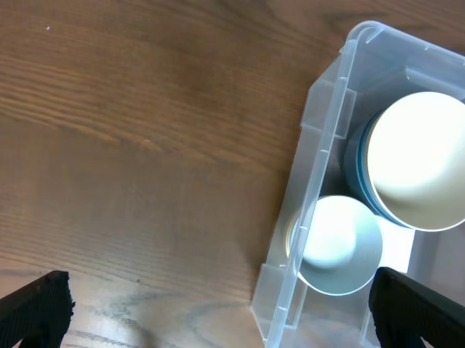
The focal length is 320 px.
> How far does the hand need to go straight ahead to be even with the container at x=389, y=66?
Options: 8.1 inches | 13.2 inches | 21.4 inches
13.2 inches
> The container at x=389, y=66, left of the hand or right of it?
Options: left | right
right
